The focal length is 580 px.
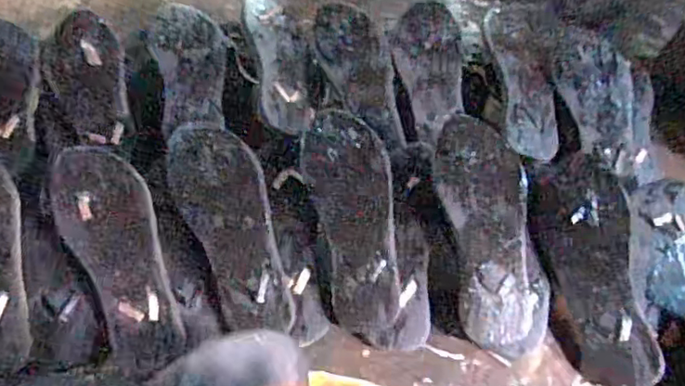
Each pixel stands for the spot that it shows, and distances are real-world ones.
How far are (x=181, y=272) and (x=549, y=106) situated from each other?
0.49 meters

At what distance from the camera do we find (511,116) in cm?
71.6

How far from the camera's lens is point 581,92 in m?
0.75

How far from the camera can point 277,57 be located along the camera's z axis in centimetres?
76.2

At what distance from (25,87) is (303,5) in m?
0.47

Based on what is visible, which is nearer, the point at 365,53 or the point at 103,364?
the point at 103,364

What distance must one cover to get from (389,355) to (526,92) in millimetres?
373

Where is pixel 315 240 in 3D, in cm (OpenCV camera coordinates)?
(-3.0, 5.3, 64.6)

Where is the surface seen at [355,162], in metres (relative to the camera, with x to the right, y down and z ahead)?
(0.015, -0.034, 0.650)

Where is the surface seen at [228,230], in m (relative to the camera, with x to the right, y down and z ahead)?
(-0.122, 0.040, 0.625)

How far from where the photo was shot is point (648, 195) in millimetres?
675

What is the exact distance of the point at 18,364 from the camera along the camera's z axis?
0.58 m

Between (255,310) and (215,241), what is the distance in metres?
0.09

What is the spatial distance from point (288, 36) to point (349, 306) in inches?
15.41

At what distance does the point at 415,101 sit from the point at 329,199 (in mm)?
188

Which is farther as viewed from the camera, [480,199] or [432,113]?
[432,113]

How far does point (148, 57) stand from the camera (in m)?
0.76

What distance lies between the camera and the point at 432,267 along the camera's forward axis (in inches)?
24.86

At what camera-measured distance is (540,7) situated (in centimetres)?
81.4

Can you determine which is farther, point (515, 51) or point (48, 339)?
point (515, 51)

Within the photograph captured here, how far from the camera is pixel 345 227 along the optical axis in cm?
63.7
